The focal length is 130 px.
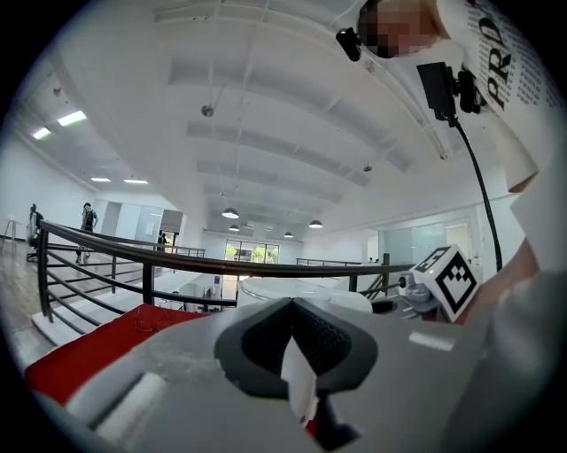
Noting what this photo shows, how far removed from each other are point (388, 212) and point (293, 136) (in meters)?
3.215

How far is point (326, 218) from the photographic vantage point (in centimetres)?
574.1

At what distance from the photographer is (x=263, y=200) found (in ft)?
17.854

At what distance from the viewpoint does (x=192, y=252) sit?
16.117 ft

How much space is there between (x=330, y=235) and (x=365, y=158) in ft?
11.414

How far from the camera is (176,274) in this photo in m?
3.313

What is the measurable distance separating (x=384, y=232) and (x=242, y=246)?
21.072 ft

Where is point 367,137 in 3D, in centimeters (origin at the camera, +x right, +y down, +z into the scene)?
(164.9, -192.7, 219.6)

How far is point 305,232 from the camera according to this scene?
22.968ft

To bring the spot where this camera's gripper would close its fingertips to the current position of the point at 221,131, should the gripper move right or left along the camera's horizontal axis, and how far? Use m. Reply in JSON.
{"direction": "left", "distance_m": 1.530}

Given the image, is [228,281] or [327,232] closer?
[327,232]

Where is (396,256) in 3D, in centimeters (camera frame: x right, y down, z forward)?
(417.2, 99.5, 424.6)

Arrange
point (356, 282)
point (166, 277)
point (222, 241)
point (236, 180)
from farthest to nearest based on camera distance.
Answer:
1. point (222, 241)
2. point (236, 180)
3. point (166, 277)
4. point (356, 282)

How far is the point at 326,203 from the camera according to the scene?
17.965 ft

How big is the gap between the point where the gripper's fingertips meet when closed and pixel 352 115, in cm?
297.4

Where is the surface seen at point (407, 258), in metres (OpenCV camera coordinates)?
(4.346, 1.041, 3.848)

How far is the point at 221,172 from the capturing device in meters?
3.830

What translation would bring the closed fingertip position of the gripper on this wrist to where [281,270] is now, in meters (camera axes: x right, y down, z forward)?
(-0.043, 0.176, 0.631)

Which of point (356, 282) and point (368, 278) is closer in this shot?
point (356, 282)

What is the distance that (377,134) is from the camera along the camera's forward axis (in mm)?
2081

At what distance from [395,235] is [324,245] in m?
2.967

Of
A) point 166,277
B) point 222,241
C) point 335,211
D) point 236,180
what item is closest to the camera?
point 166,277

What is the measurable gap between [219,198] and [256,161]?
2709 mm

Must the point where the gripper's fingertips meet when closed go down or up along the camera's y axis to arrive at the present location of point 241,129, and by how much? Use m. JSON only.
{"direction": "up", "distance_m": 2.255}

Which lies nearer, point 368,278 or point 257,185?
point 368,278

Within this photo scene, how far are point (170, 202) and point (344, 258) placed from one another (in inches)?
233.07

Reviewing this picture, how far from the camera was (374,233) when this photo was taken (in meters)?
4.939
